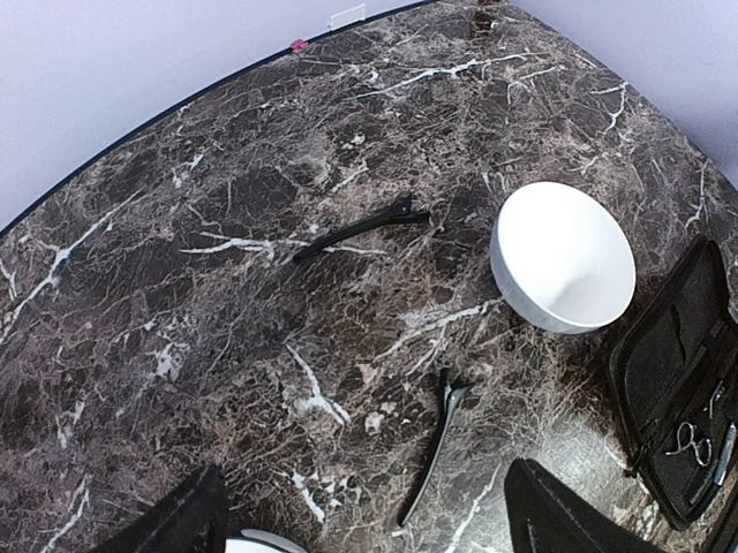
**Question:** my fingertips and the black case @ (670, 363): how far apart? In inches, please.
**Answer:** 12.8 inches.

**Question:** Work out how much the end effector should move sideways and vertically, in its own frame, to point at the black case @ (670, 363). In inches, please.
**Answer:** Right: 10.7 inches, down: 3.6 inches.

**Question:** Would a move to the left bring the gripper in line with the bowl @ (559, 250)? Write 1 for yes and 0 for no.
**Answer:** 0

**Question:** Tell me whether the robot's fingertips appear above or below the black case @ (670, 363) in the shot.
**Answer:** Below.

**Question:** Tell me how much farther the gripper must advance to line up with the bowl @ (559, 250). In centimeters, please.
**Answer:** 22.0 centimeters.

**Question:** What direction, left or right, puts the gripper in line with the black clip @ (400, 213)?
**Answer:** Right.

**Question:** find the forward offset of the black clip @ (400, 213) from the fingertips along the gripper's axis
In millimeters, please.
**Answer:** 255 millimeters.

